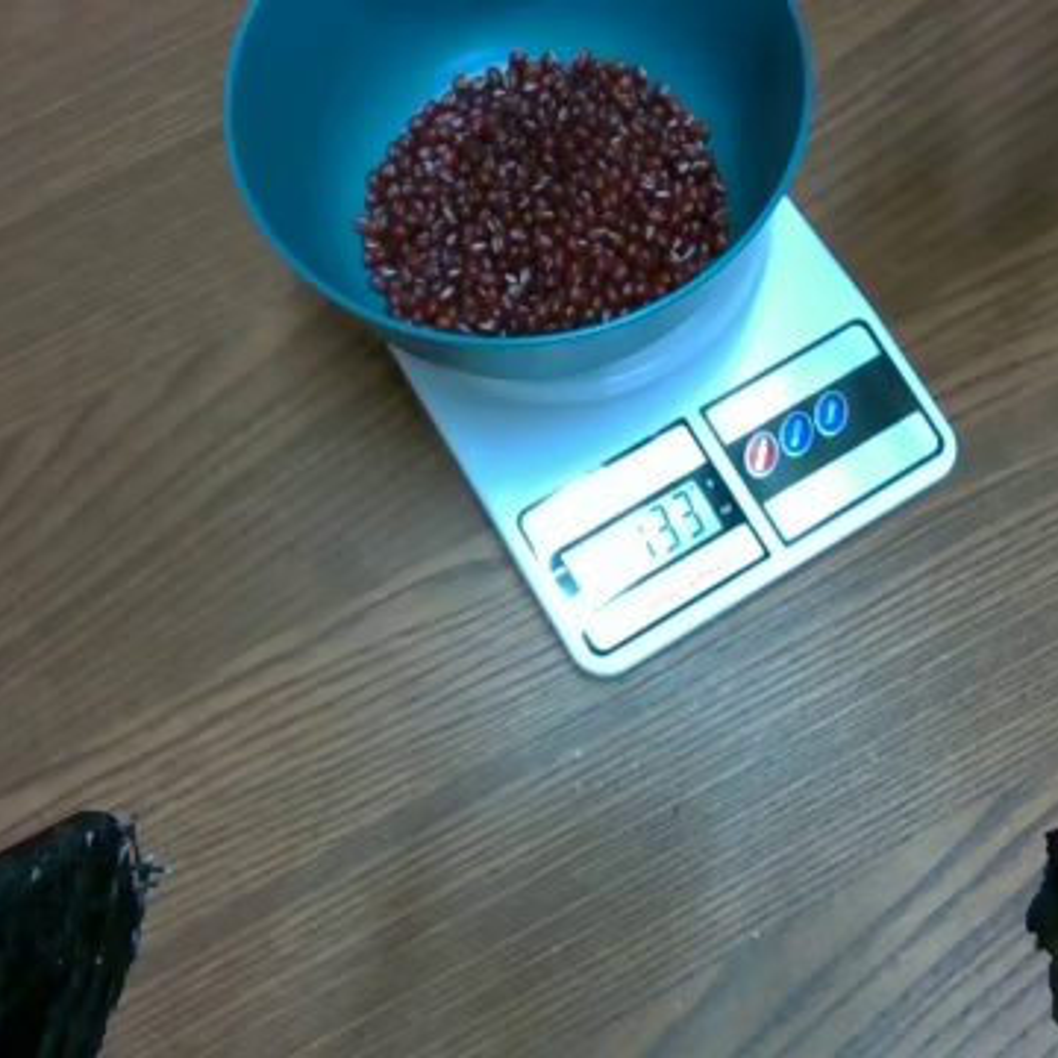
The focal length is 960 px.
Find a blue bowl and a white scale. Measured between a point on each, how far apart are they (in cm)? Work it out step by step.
Blue bowl: at (342, 69), depth: about 31.1 cm
White scale: at (674, 471), depth: about 32.5 cm
Difference in the image plane: about 17.1 cm
Depth difference = 32.5 - 31.1 = 1.4 cm
Distance = sqrt(difference in the image plane^2 + depth difference^2) = sqrt(17.1^2 + 1.4^2) = 17.2 cm
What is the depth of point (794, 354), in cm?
33.3
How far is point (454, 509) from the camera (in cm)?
34.4
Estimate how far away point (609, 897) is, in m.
0.309
